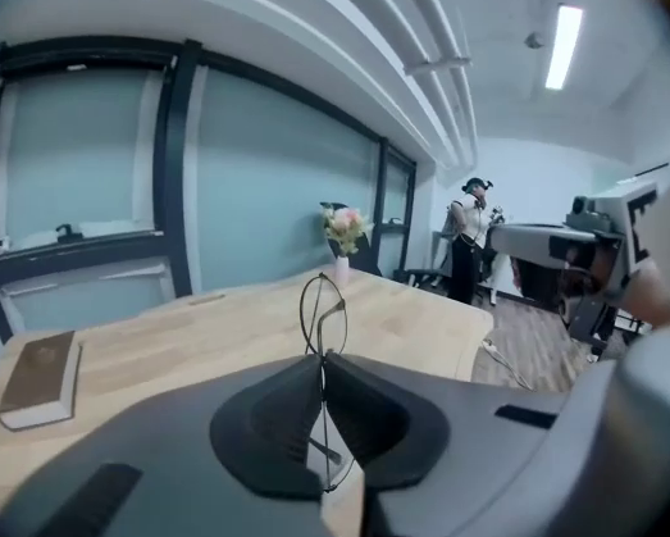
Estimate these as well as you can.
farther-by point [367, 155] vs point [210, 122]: 92.5 cm
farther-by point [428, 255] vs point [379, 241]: 67.0 cm
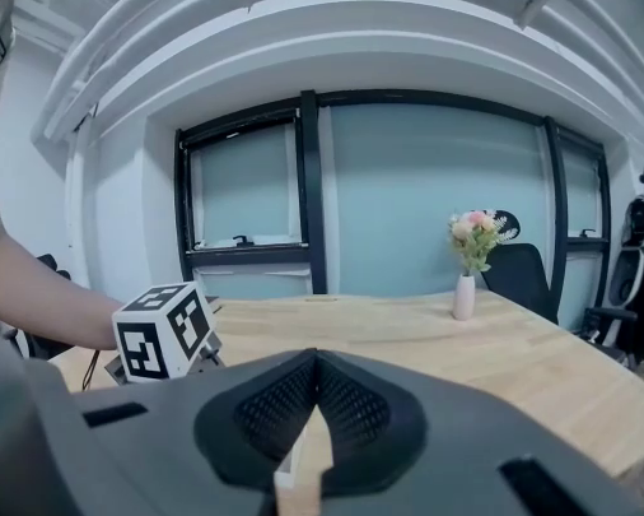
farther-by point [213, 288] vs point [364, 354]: 80.9 cm
